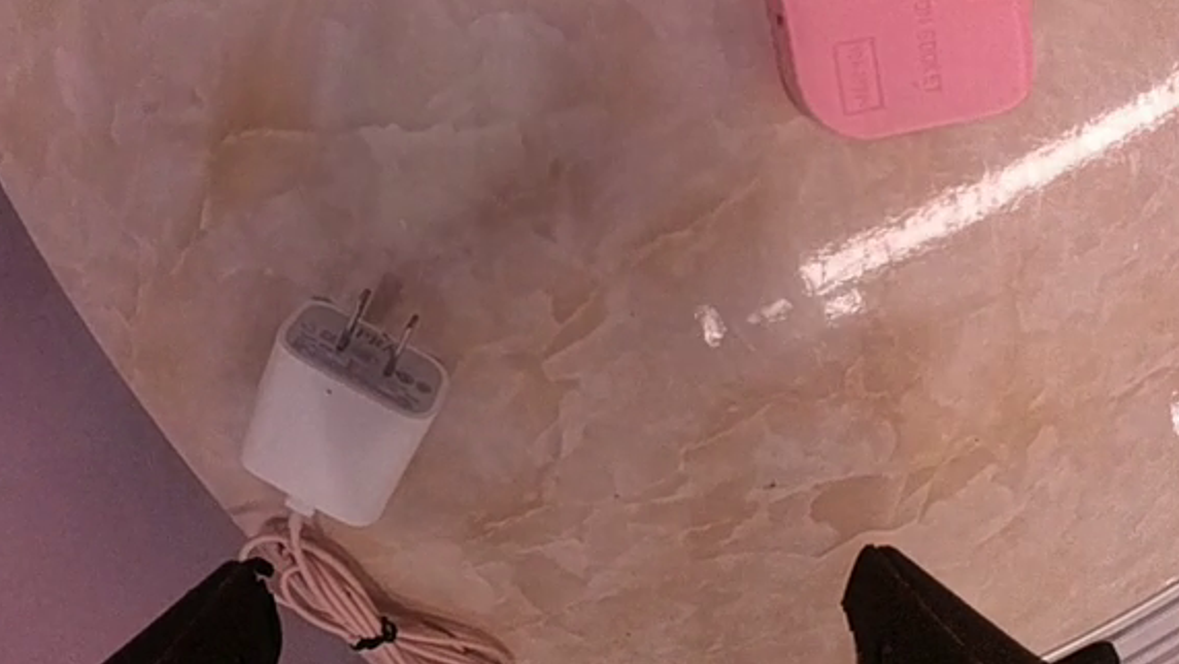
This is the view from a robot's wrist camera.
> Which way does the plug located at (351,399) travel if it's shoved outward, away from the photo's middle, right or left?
left
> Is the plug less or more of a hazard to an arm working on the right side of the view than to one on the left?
less
